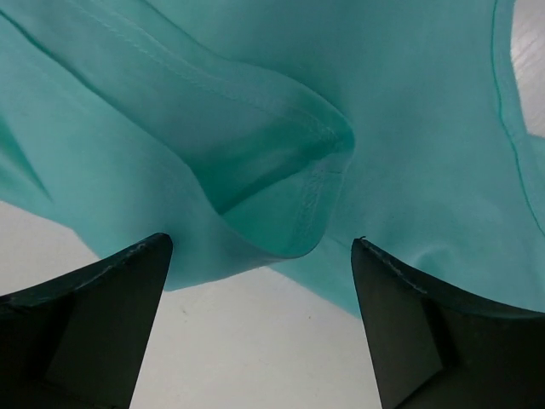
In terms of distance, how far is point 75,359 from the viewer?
81mm

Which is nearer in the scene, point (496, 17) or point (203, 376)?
point (496, 17)

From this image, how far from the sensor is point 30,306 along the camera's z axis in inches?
2.79

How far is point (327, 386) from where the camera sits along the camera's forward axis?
10.29 inches

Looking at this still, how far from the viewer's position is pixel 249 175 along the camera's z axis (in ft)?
0.563

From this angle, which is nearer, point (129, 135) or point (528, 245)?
point (129, 135)

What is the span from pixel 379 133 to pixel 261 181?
69 mm

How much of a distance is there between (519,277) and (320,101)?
176 millimetres

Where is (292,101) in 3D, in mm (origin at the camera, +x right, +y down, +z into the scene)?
(10, -52, 163)

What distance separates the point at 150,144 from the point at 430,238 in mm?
164

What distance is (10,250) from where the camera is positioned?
208mm

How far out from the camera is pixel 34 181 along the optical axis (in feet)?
0.550

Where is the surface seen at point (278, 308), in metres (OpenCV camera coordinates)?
(0.004, 0.069, 0.230)

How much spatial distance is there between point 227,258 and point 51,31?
125 mm

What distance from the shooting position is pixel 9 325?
61mm

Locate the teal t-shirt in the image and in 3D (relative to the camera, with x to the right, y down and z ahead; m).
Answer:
(255, 128), at (-0.008, -0.039, 0.166)

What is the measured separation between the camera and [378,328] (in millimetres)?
111
